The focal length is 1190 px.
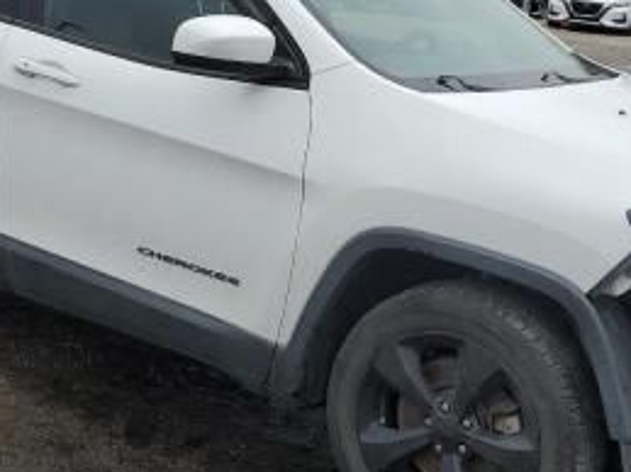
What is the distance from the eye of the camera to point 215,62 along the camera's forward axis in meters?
3.34

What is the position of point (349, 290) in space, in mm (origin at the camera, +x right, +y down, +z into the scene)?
(99, 156, 3397)

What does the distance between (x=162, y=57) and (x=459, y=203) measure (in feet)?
3.69

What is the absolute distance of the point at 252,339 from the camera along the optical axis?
3534 mm

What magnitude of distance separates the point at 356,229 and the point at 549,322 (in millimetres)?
583

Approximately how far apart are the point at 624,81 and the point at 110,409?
2.19 metres

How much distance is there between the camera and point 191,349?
145 inches

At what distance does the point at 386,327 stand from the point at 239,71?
2.75 feet

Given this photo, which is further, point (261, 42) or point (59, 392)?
point (59, 392)

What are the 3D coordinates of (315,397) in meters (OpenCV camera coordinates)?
(0.00, 0.48, 3.56)

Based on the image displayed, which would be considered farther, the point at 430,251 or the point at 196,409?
the point at 196,409

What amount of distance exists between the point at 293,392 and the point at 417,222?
2.29 feet

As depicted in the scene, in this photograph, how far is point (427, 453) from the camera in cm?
338

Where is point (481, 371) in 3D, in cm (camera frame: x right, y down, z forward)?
(44, 36, 316)

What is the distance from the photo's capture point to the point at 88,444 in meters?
3.95

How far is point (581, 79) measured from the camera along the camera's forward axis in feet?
13.3

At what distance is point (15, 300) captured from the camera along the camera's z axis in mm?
5227

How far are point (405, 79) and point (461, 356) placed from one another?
32.3 inches

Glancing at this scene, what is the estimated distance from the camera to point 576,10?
25.0 metres

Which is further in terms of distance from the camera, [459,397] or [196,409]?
[196,409]

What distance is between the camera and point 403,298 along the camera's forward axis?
3.27 metres
